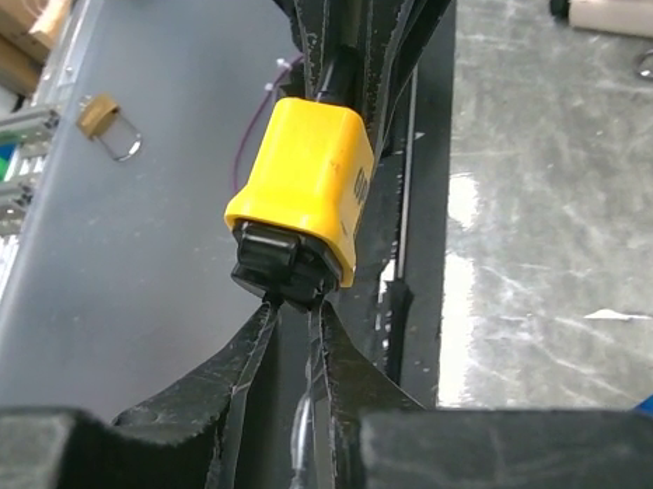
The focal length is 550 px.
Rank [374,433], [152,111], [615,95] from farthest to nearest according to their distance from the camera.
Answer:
[152,111] → [615,95] → [374,433]

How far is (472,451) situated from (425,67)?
0.544m

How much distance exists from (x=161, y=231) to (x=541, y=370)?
1.302 ft

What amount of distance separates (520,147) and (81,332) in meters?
0.471

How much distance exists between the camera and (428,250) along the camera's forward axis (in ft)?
1.512

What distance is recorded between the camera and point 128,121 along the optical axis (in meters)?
0.686

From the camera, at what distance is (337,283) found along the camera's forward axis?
0.130 m

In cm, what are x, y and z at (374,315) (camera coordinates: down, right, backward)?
(5.8, 3.9, -45.2)

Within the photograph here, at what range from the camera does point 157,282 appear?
0.562 metres

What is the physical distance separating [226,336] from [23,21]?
208.5 cm

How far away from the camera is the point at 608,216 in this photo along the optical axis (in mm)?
408

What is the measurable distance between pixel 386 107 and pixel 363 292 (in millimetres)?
314

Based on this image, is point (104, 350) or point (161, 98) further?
point (161, 98)

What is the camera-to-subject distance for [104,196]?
2.135 feet

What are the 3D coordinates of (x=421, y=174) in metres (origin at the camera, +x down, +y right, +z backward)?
(-0.062, 0.084, -0.492)

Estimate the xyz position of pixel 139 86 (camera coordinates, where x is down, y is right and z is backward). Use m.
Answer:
(-0.205, -0.243, -0.708)

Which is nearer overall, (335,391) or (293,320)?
(335,391)

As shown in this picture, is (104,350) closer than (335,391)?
No

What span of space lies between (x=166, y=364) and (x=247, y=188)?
43.4 centimetres

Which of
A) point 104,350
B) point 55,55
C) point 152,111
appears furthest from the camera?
point 55,55

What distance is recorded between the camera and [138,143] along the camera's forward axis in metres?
0.661

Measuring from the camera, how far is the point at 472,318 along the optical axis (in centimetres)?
42.0

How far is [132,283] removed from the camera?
576 millimetres
